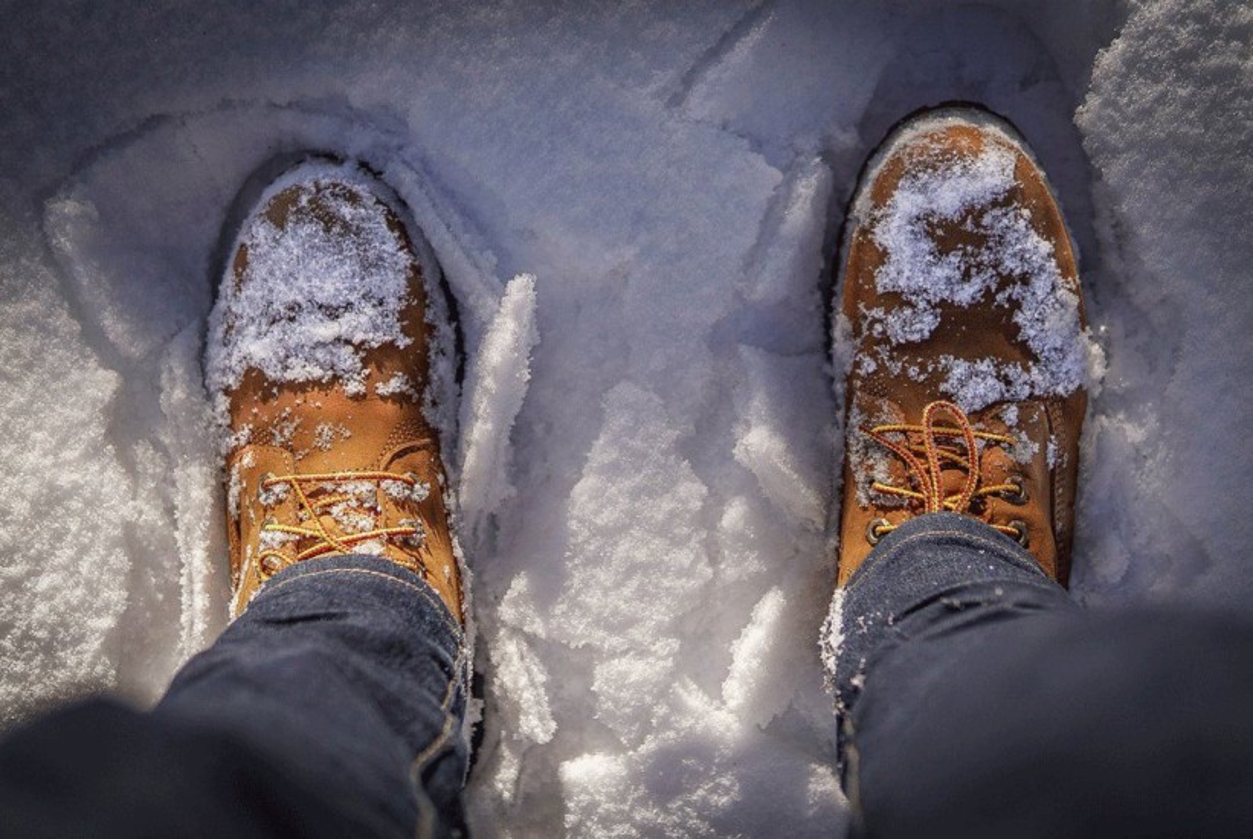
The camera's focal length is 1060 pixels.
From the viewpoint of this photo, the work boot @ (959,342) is 19.0 inches away.
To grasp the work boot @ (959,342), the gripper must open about 4.5 inches.
